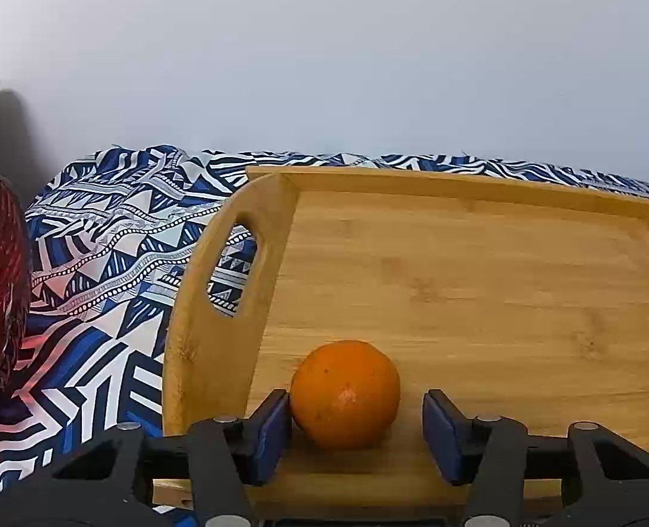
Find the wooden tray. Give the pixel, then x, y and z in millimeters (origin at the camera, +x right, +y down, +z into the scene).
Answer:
[481,274], at (91, 6, 247)

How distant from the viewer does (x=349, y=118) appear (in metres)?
0.48

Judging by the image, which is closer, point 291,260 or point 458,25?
point 291,260

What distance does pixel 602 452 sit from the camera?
7.7 centimetres

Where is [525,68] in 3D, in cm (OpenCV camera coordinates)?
(22.6, -22.9, 43.8)

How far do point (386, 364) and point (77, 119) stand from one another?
49.7 cm

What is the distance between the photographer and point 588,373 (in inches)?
7.18

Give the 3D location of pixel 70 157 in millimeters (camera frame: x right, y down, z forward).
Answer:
(-326, -139, 489)

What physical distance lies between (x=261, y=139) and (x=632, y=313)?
16.12 inches

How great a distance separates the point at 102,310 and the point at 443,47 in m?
0.41

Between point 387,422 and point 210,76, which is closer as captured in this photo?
point 387,422

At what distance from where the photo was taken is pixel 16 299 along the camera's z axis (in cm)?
19.7

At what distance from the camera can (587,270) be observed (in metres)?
0.25

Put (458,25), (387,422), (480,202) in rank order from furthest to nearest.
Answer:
1. (458,25)
2. (480,202)
3. (387,422)

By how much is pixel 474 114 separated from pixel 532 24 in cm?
13.2

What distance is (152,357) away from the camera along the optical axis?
21.3 centimetres

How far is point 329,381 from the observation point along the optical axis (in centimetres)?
14.5

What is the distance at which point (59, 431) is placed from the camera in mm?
175
